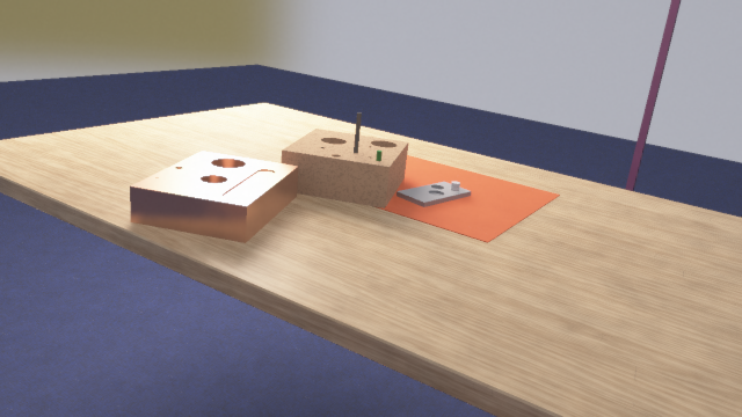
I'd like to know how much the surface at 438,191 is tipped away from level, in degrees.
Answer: 4
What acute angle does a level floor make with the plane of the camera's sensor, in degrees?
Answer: 71
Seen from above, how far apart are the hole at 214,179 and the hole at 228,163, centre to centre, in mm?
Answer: 84
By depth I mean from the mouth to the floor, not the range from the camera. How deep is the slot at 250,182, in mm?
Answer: 3
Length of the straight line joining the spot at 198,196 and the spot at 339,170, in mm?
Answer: 245
